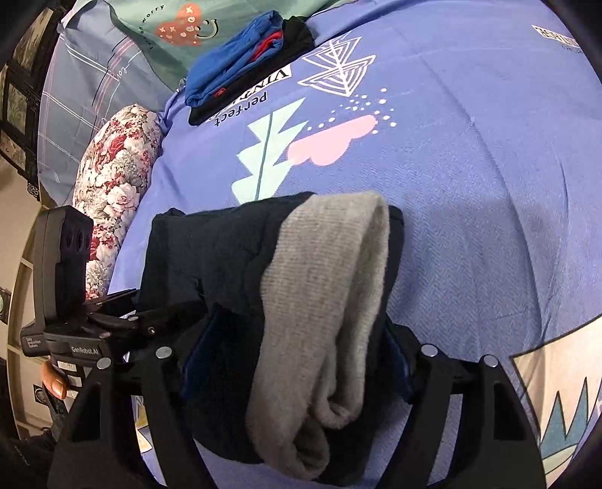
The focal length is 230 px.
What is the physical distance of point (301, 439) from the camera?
0.077 meters

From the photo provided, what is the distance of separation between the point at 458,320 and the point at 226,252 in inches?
4.92

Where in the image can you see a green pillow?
(150,34)

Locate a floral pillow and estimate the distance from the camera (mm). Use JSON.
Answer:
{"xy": [116, 169], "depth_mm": 410}

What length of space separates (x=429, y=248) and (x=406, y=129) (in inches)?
3.94

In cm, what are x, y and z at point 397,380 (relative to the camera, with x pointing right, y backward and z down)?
(3.8, -7.1, 5.1)

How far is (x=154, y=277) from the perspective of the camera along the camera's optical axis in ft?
0.572

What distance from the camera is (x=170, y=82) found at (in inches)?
18.02

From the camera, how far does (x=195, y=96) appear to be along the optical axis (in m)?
0.316

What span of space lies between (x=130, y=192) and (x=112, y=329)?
492 millimetres

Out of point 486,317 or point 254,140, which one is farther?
point 254,140

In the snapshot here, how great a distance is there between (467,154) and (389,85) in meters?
0.117

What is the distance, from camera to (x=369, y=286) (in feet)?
0.303

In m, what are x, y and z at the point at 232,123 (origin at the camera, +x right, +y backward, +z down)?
(-0.097, -0.300, -0.181)

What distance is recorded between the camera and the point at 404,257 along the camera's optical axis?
12.1 cm

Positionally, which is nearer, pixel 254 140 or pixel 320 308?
pixel 320 308

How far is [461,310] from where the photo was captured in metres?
0.092

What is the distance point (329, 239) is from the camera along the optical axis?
92 mm

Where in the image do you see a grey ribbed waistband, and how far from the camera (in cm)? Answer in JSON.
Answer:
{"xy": [331, 301], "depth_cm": 8.6}

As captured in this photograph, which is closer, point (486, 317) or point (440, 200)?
point (486, 317)
